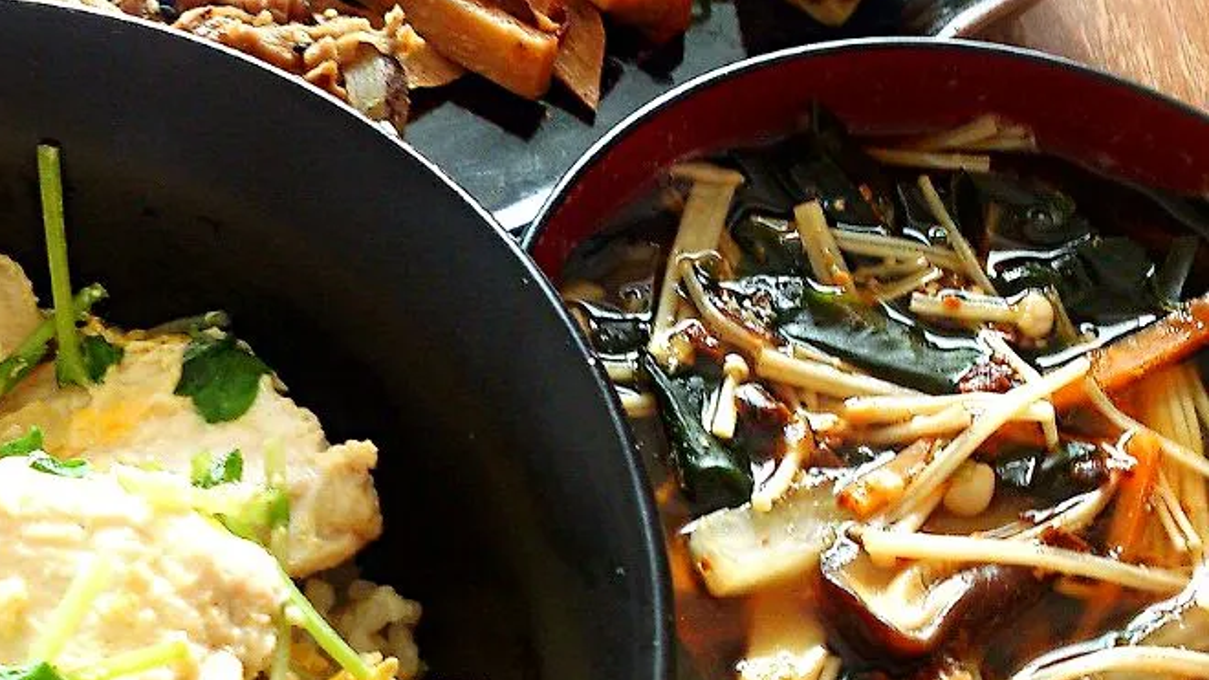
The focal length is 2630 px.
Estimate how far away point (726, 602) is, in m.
0.38
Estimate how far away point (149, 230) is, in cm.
34.0
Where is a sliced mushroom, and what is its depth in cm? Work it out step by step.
Pixel: (918, 600)
Opposite edges: (823, 596), (1039, 596)
Span in pixels = 1039 − 823 = 216 px
Real span ≈ 3.0 cm
Distance = focal length × real span ÷ span in pixels = 2630 × 3.0 ÷ 216 = 36.5 cm
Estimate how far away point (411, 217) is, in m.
0.32
